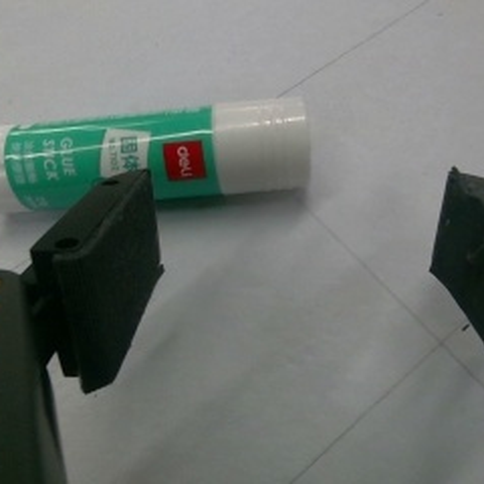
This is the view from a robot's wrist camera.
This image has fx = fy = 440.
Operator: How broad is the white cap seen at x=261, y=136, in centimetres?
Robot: 2.7 cm
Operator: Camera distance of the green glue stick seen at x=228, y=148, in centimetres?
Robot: 11.9 cm
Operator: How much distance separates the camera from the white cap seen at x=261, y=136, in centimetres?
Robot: 12.0 cm
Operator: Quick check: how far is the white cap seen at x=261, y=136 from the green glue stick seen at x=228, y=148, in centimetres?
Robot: 0.9 cm
